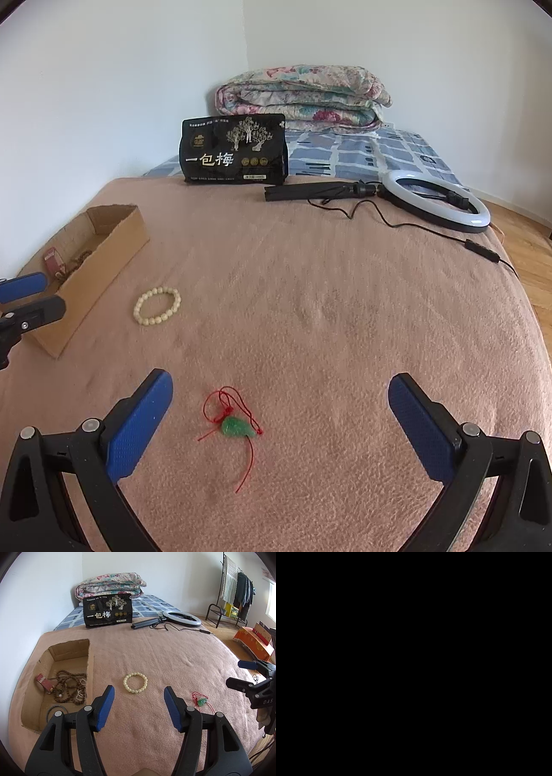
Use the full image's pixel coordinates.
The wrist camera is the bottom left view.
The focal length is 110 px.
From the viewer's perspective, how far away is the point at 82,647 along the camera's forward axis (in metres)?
0.289

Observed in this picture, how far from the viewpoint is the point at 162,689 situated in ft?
0.794

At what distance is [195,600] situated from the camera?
156.5 centimetres

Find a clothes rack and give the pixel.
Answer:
[236,591]

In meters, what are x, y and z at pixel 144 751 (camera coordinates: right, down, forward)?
(0.010, 0.163, 0.139)

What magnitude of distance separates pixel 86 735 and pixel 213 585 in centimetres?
255.7

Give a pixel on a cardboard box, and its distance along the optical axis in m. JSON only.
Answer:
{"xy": [51, 655], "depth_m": 0.268}

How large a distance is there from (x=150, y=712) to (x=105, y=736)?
10.4 cm

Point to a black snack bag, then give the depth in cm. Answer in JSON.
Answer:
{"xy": [108, 610], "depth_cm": 44.4}

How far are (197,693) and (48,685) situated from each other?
0.365 metres

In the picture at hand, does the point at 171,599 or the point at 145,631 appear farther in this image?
the point at 171,599

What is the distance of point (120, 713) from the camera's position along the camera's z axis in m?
0.195

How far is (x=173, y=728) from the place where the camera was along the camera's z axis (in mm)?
172

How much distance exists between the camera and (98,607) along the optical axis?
0.423 m

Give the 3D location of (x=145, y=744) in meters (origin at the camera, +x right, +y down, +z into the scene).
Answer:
(0.012, 0.154, 0.149)

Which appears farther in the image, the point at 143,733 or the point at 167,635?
the point at 167,635

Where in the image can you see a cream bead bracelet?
(135, 683)

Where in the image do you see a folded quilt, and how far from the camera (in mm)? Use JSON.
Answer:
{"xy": [110, 586], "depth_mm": 855}

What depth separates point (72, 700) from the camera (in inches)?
7.81

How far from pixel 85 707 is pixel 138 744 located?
14.4 cm

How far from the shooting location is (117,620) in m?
0.471

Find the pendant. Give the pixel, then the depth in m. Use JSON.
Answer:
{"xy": [202, 702], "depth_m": 0.208}

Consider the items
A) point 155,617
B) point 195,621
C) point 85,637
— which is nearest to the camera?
point 85,637
